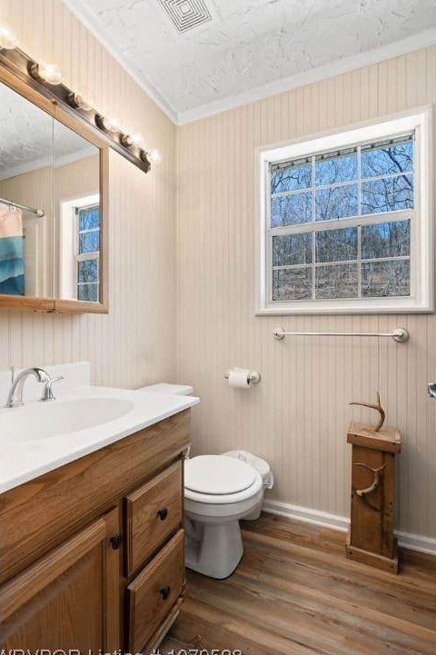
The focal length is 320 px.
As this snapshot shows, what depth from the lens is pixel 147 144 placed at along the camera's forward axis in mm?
1949

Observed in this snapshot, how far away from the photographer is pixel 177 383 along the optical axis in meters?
2.23

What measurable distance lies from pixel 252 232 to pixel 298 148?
0.55 metres

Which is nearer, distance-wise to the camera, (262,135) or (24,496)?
(24,496)

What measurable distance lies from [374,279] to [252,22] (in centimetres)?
142

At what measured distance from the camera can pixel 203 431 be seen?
2.14 metres

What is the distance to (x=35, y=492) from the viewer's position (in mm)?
670

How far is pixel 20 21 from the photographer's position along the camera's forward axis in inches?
48.7

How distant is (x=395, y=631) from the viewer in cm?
120

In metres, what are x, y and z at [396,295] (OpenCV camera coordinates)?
(0.99, -0.18, 1.77)

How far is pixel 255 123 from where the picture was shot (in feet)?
6.54

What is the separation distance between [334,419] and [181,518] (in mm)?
1018

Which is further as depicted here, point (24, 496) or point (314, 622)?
point (314, 622)

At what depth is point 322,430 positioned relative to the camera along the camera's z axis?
1840 mm

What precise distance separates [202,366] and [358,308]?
102cm

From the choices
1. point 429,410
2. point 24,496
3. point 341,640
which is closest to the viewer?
point 24,496

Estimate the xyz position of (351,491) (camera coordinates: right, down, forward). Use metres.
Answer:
(0.70, 0.86, 1.70)

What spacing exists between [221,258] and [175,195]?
577 mm

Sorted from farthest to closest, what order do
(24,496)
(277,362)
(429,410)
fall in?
(277,362)
(429,410)
(24,496)

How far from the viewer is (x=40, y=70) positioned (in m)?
1.22

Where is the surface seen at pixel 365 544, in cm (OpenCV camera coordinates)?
(72, 106, 156)

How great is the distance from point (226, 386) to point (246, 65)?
6.10 ft
